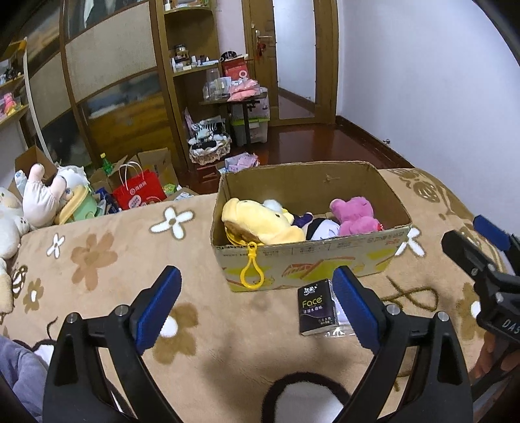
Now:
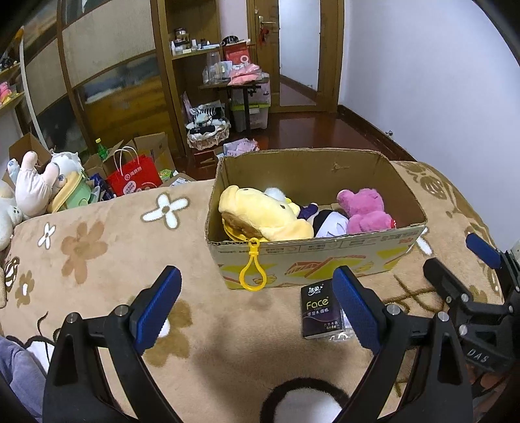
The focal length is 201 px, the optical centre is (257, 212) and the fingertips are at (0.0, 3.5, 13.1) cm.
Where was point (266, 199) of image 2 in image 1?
[263, 209]
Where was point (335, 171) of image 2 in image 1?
[327, 182]
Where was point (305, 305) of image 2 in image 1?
[301, 304]
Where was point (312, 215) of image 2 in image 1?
[307, 223]
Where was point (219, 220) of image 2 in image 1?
[222, 228]
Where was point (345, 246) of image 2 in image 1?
[333, 248]
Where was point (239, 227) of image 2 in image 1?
[239, 234]
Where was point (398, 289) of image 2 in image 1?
[391, 289]
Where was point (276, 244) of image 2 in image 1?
[271, 247]
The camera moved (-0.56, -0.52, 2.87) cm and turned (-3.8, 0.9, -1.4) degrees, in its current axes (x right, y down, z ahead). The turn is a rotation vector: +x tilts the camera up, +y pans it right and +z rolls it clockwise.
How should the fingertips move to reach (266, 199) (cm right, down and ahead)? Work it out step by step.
In image 1: (263, 209)
Lens distortion: small
With the camera's turn undone = (263, 209) rotated by (3.8, -0.9, 1.4) degrees = (260, 196)
Parallax in x = 260 - 266 = -6 px, too small to triangulate
Estimated depth: about 20.4 cm
Right of the camera = (x - centre x) * depth / focal length = (266 - 257) * 20.4 / 201 = 0.9 cm
Down from the camera = (y - centre y) * depth / focal length = (199 - 212) * 20.4 / 201 = -1.3 cm
Offset = (right, down, depth) - fingertips = (0.9, -1.3, 20.4) - (0.0, 3.5, 13.1) = (0.9, -4.8, 7.3) cm
Would closing now pinch that exact spot? no
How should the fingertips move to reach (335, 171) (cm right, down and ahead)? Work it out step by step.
In image 1: (327, 182)
Lens distortion: too large to triangulate
Estimated depth: about 28.4 cm
Right of the camera: about 11.9 cm
Down from the camera: about -6.3 cm
Offset = (right, down, depth) - fingertips = (11.9, -6.3, 28.4) - (0.0, 3.5, 13.1) = (11.9, -9.8, 15.3) cm
Would closing now pinch that exact spot? no
